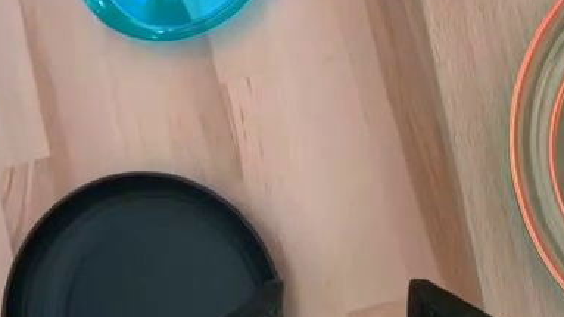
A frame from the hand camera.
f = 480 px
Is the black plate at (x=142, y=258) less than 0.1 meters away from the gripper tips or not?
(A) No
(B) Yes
(A) No
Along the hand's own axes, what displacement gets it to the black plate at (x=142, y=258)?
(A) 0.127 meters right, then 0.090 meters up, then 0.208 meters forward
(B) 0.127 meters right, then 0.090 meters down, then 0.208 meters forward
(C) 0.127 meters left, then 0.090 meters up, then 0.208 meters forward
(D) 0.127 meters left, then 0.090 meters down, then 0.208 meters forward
(D) 0.127 meters left, then 0.090 meters down, then 0.208 meters forward
